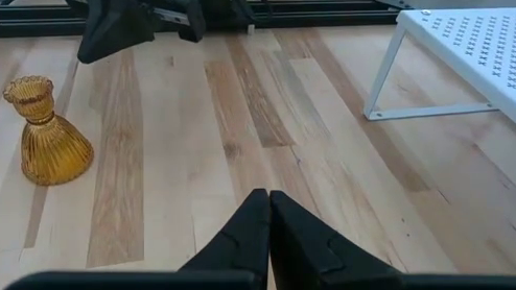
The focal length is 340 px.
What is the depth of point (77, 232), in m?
0.29
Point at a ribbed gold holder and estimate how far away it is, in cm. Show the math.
Location: (59, 153)
Endpoints: (36, 76), (63, 182)
Size in the image = √((63 − 36)² + (182 − 76)²) = 109 px
True size ≈ 10.0 cm
Distance = focal length × true size ÷ size in the image = 340 × 10.0 ÷ 109 = 31.2 cm
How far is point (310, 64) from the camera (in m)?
0.51
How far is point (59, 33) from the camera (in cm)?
52.1
